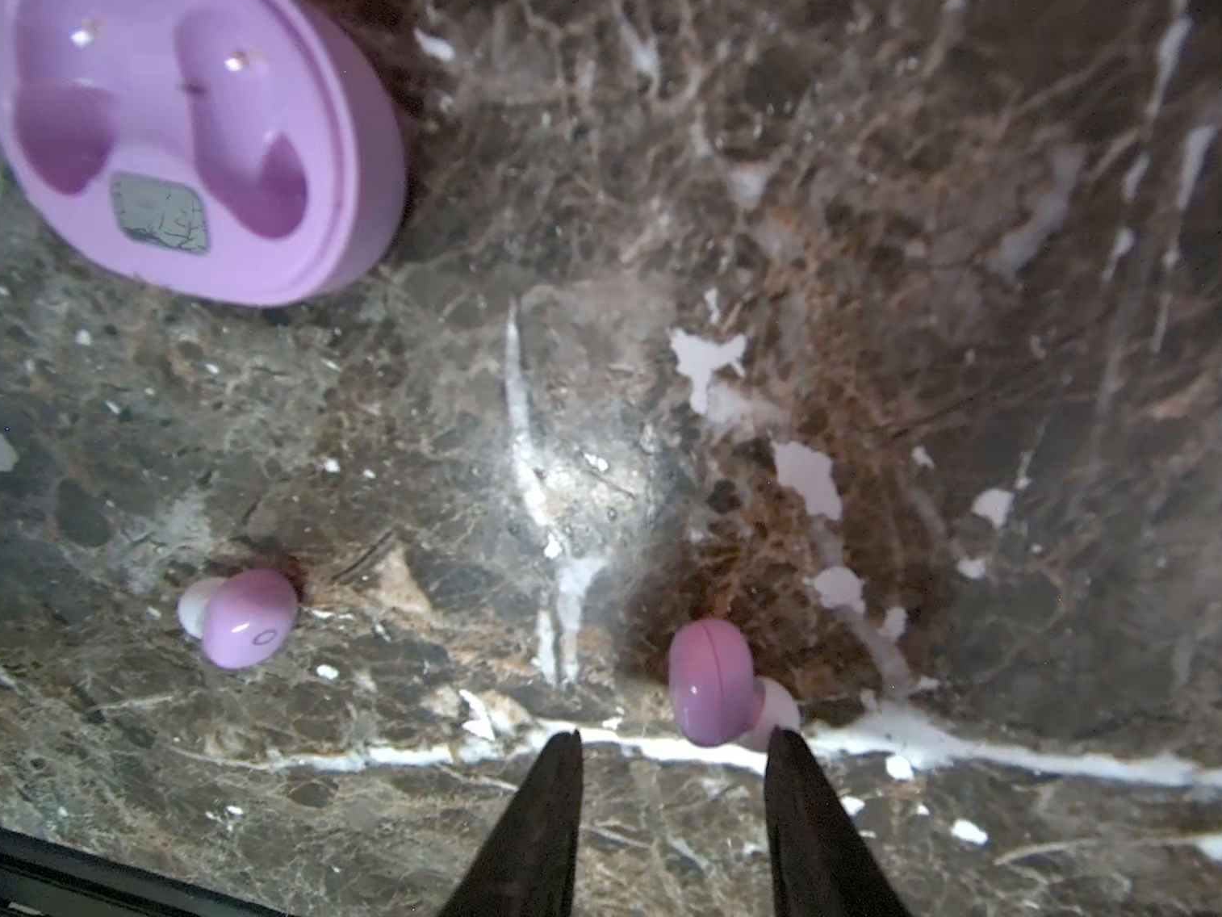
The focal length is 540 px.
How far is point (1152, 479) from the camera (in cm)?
7.9
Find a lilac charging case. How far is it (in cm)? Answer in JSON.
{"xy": [194, 115], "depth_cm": 7.2}
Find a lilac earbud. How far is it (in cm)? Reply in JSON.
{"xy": [732, 706], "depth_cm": 9.2}
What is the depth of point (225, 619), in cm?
11.0
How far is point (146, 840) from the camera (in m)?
0.175
